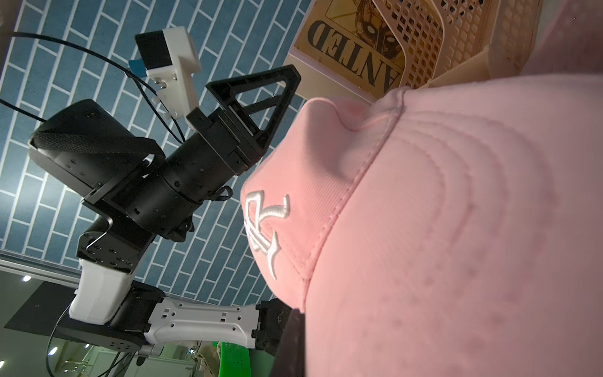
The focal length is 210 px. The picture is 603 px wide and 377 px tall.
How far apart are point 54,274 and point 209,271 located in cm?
38.3

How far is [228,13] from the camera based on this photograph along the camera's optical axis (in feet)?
1.758

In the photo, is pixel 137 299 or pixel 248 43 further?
pixel 248 43

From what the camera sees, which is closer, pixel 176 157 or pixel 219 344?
pixel 176 157

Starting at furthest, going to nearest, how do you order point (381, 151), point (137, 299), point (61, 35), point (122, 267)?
point (61, 35), point (137, 299), point (122, 267), point (381, 151)

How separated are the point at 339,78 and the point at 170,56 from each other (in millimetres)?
313

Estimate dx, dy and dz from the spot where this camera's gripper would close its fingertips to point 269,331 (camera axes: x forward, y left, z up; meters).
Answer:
(0.291, 0.063, -0.181)

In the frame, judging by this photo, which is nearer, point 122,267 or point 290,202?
point 290,202

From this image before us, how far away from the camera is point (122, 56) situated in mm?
501

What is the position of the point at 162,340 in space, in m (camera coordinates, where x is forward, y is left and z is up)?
(0.364, 0.244, -0.232)

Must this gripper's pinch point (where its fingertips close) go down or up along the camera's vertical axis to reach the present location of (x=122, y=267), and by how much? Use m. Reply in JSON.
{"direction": "down", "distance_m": 0.031}

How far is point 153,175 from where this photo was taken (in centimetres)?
20.3

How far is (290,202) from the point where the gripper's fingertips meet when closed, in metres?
0.048

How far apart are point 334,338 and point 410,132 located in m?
0.066

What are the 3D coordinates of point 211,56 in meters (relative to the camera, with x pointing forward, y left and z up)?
(0.549, 0.241, 0.337)

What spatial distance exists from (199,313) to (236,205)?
13.20 inches

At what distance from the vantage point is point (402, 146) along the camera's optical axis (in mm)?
69

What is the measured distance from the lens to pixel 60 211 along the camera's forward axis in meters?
0.553

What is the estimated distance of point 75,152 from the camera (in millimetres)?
176

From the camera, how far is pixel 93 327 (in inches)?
12.67

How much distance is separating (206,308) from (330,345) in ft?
1.344

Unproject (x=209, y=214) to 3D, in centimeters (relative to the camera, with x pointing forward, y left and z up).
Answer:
(65.8, 29.5, -5.6)

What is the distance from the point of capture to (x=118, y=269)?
0.864 feet

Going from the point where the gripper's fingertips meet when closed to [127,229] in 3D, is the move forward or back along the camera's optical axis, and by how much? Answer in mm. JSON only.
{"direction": "forward", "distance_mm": 127}

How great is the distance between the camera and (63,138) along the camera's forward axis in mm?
169

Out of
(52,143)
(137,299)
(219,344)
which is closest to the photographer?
(52,143)

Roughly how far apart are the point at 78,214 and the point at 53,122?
578 mm
